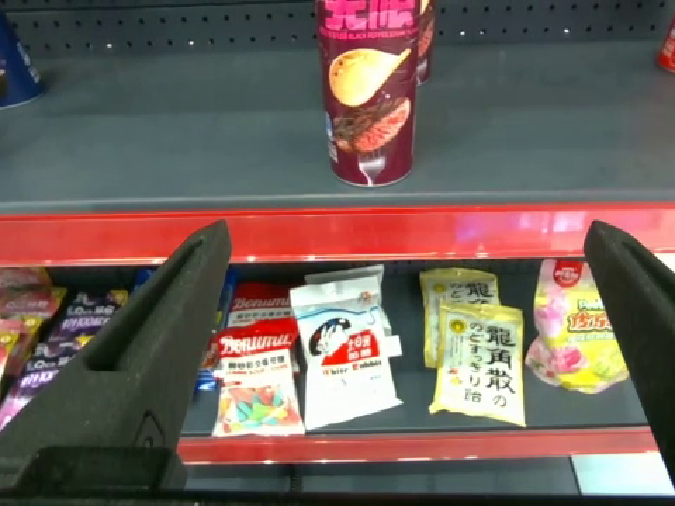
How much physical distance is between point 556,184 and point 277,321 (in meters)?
0.50

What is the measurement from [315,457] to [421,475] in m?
0.38

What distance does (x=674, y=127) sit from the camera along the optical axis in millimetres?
387

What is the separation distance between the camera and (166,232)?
1.128ft

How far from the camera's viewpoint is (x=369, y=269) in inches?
31.16

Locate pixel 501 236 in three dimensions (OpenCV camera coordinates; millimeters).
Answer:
(120, -11, 332)

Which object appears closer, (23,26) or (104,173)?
(104,173)

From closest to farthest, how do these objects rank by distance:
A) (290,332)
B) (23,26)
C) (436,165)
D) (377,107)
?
1. (377,107)
2. (436,165)
3. (23,26)
4. (290,332)

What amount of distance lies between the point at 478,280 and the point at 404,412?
0.27 meters

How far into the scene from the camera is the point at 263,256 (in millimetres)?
351

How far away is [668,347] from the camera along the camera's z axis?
8.8cm

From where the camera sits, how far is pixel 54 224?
13.76 inches

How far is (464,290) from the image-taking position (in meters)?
0.76

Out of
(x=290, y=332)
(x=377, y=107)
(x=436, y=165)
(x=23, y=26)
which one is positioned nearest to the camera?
(x=377, y=107)

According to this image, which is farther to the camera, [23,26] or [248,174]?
[23,26]

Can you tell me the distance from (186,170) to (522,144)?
0.901 ft

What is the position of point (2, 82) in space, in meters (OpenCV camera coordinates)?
(-0.324, -0.166, 0.473)

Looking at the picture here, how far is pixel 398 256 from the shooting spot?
34.1cm

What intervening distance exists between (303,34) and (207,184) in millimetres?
279

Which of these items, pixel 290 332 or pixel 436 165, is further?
pixel 290 332

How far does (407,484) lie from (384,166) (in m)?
0.80

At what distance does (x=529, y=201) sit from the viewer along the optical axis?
1.076 ft

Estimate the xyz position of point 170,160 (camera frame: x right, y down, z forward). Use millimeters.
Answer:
(-136, -75, 392)
